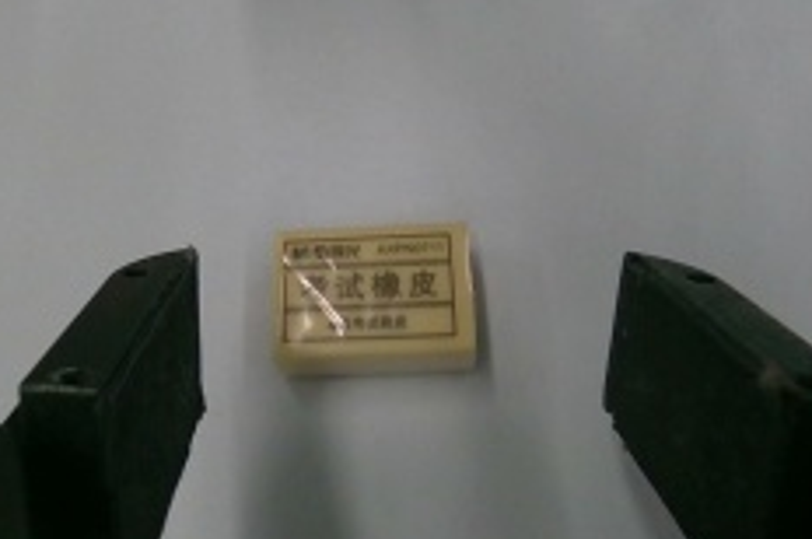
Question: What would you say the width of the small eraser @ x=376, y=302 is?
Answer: That'd be about 32 millimeters.

